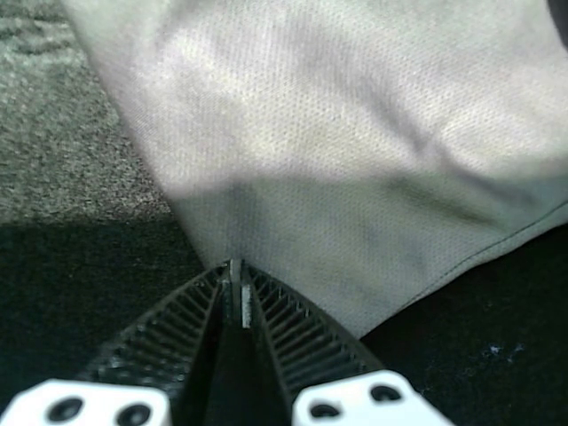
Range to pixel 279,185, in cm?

12.6 centimetres

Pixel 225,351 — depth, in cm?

14.1 centimetres

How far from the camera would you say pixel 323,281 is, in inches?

5.2 inches

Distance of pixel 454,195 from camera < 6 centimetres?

No

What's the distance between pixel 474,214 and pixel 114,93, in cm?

12.1 centimetres

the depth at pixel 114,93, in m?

0.122 metres

